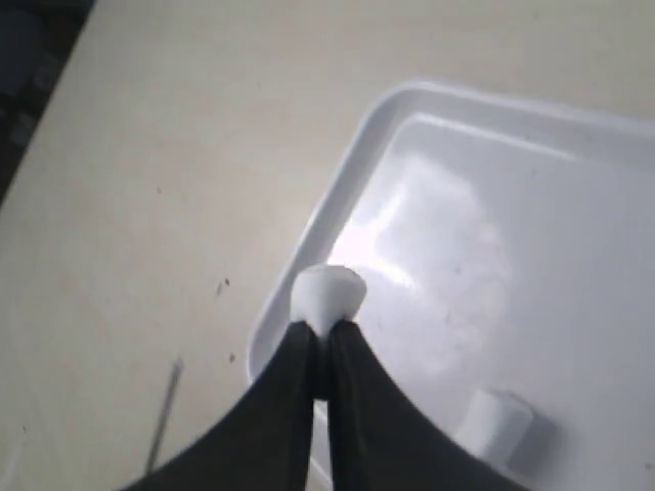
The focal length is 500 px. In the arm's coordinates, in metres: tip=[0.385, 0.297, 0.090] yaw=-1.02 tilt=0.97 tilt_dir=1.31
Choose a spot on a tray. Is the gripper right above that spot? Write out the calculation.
Tray: at (533, 247)
Spot straight below the gripper: (509, 367)
Offset right in the image ≈ 0.012 m
Offset up in the image ≈ 0.045 m
Image right, in the arm's axes = (cos(yaw), sin(yaw)) = (cos(-1.02), sin(-1.02)) = (0.523, -0.852)
Image up, in the arm's axes = (-sin(yaw), cos(yaw)) = (0.852, 0.523)
Move = offset right · image right + offset up · image up = 0.012 · (0.523, -0.852) + 0.045 · (0.852, 0.523) = (0.045, 0.013) m
Target = tip + move = (0.385, 0.297) + (0.045, 0.013) = (0.430, 0.310) m
Length of the move = √(0.045² + 0.013²) = 0.047 m
Lined up (within 0.02 m)? 0.047 ≥ 0.02, so no
